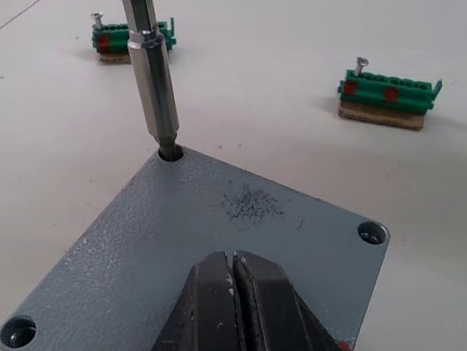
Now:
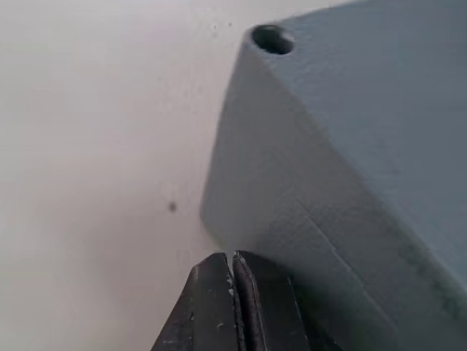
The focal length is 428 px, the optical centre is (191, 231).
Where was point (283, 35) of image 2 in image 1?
moved
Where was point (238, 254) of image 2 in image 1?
on the gripper
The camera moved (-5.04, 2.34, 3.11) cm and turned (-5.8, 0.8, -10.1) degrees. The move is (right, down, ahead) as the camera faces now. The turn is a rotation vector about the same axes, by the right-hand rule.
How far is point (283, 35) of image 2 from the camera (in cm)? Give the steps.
Match in image 1: it moved, so can't triangulate
Estimated depth ≈ 7.4 cm
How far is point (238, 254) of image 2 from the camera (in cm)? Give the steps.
Match in image 1: it moves with the camera, so can't triangulate
Estimated depth ≈ 9.2 cm
